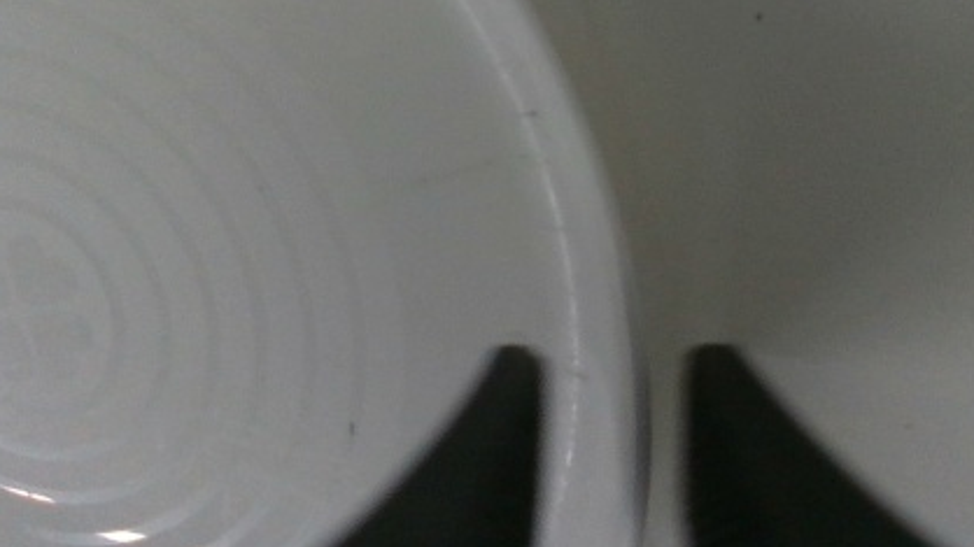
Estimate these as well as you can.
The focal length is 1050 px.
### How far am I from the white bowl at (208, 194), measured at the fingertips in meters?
Approx. 0.06 meters.

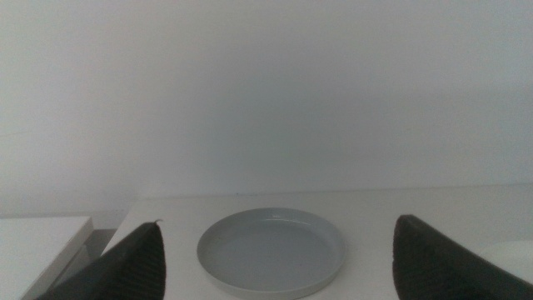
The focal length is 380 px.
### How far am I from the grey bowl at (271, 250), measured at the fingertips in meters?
Approx. 0.38 meters.

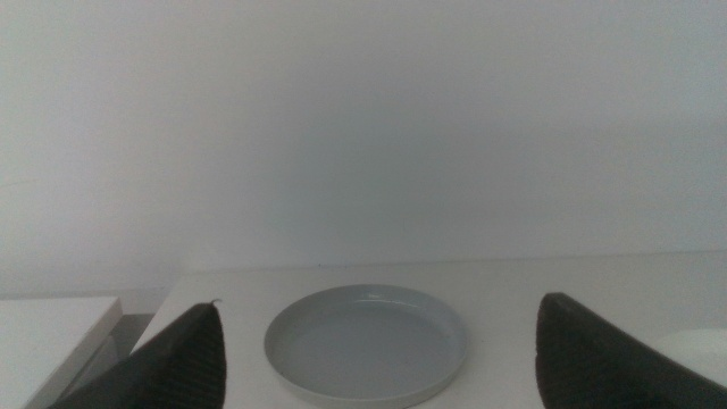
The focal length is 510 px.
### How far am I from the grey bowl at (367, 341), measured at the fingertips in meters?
Approx. 0.38 meters.

